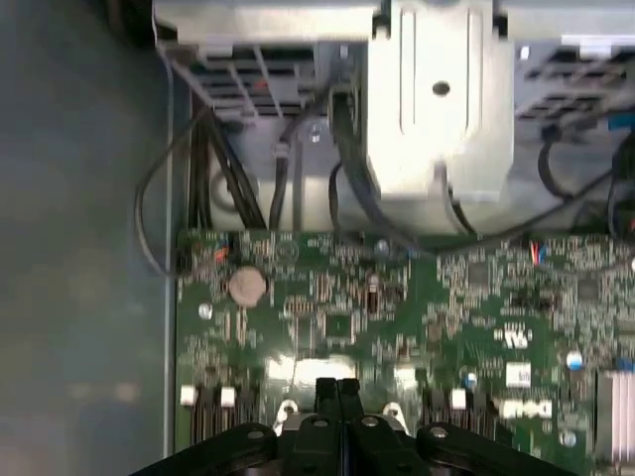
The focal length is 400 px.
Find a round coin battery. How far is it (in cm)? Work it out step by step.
Location: (249, 286)
Opposite edges: (233, 300), (261, 271)
Size in pixels = sqrt((261 - 233)^2 + (300 - 271)^2) = 40 px
Physical size ≈ 2.2 cm
Depth = focal length * physical size / size in pixels = 400 * 2.2 / 40 = 22.0 cm
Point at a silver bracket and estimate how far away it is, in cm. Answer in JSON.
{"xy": [437, 110], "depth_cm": 12.8}
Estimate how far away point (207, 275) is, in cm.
21.4
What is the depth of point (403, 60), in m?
0.128
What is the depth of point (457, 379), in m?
0.208
